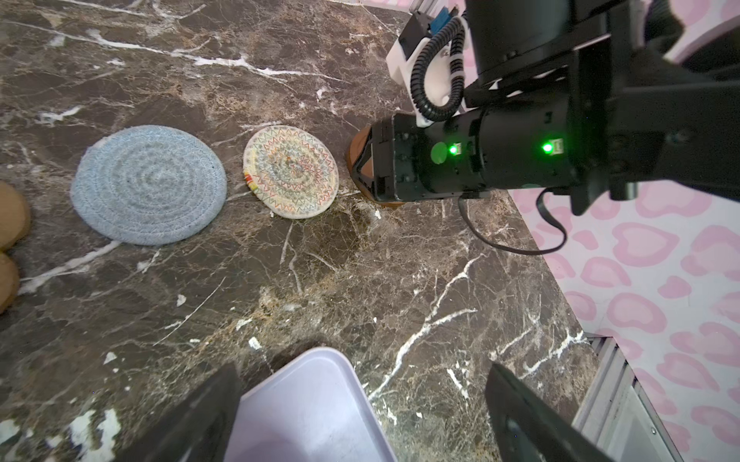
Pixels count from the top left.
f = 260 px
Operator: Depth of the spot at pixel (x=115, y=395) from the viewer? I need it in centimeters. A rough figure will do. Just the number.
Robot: 18
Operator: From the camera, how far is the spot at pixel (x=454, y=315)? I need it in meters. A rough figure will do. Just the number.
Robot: 0.33
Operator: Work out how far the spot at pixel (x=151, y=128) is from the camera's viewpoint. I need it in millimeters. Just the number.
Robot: 236
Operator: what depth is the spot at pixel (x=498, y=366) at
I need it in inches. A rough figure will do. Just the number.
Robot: 4
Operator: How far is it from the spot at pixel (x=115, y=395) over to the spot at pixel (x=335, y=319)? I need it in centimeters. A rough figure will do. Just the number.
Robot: 17
